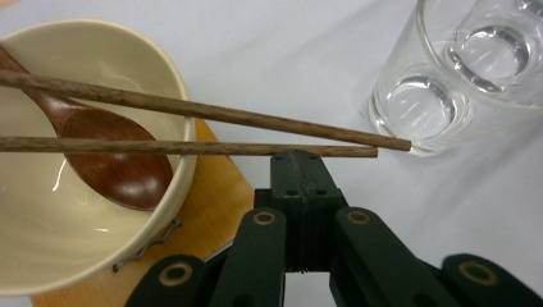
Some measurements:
Q: Give me the range from the camera to the brown wooden spoon at <122, 160>.
A. 3.7 cm B. 28.2 cm C. 14.4 cm D. 7.3 cm
A: C. 14.4 cm
Q: Distance of the cream bowl at <39, 229> from the lens?
A. 14.1 cm B. 22.8 cm
A: A. 14.1 cm
Q: Of the spot at <296, 186> and the spot at <510, 236>, which is a longer way from the camera?
A. the spot at <296, 186> B. the spot at <510, 236>
A: B. the spot at <510, 236>
Q: What distance is the wooden coaster at <217, 191> from the camera at?
A. 17.2 cm B. 9.5 cm
A: A. 17.2 cm
Q: Which one is farther, camera-wise: the spot at <236, 248> or the spot at <459, 156>?
A. the spot at <459, 156> B. the spot at <236, 248>
A: A. the spot at <459, 156>
Q: Along the viewing direction, how far away is the spot at <95, 170>?
A. 9.3 cm B. 14.0 cm
A: B. 14.0 cm
Q: The spot at <112, 223> further away than the spot at <58, 267>?
A. Yes B. No
A: A. Yes
